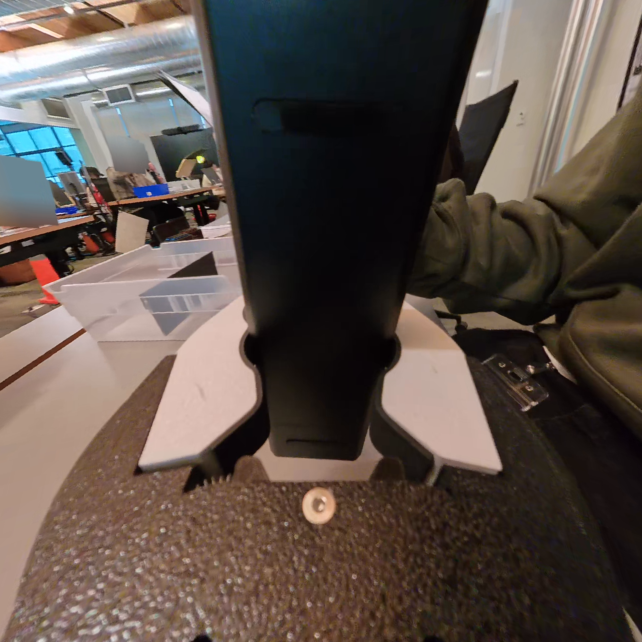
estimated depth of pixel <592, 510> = 19 centimeters
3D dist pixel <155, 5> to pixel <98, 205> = 342 centimeters
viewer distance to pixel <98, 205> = 358 centimeters
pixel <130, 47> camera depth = 441 centimeters
